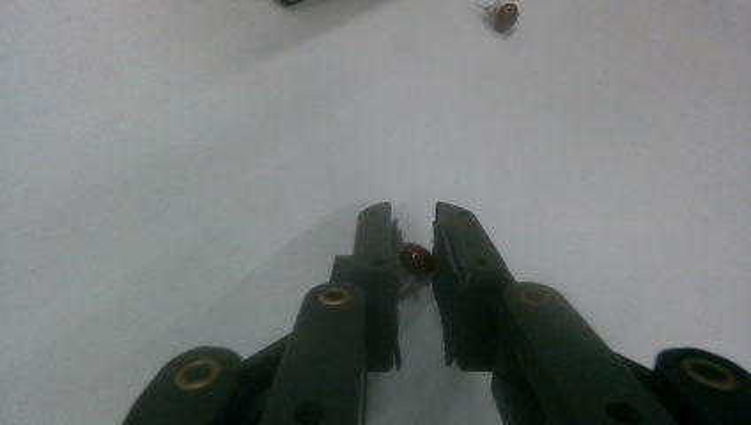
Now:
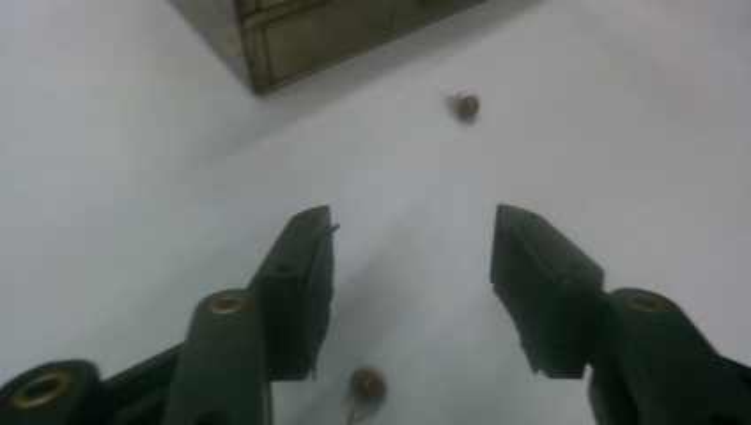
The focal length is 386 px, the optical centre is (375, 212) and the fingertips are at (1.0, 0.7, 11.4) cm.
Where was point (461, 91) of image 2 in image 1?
[498, 1]
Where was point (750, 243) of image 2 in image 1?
out of view
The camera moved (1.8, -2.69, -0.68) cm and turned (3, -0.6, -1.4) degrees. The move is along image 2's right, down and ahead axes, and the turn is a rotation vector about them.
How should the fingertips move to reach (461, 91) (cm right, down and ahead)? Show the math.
Match in image 1: (498, 1)
Lens distortion: small
Corrected for the turn = (498, 1) rotated by (-3, 0.6, 1.4) degrees = (504, 29)
Shift in y = 29 - 91 = -62 px
Pixels from centre = 29 - 212 = -183 px
Depth = (focal length × move down - pixels from centre × move ahead) / shift = (386 × (-2.69) - (-183) × (-0.68)) / (-62) = (-1038.34 - 124.44) / (-62) = -1162.78 / (-62) = 18.8 cm
Right of the camera = (x - centre x) × depth / focal length = (461 - 375) × 18.8 / 386 = 4.2 cm
Down from the camera = (y - centre y) × depth / focal length = (91 - 212) × 18.8 / 386 = -5.9 cm
Offset = (right, down, depth) - fingertips = (4.2, -5.9, 18.8) - (1.0, 0.7, 11.4) = (3.2, -6.6, 7.4) cm
Would the fingertips close on that exact spot? no
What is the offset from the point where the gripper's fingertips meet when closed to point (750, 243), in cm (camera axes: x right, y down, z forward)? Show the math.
Match in image 1: out of view, so can't triangulate
Depth ≈ 16.6 cm
Right of the camera ≈ 16.3 cm
Down from the camera ≈ 1.3 cm
Offset = (right, down, depth) - fingertips = (16.3, 1.3, 16.6) - (1.0, 0.7, 11.4) = (15.3, 0.6, 5.2) cm
Would the fingertips close on that exact spot? no
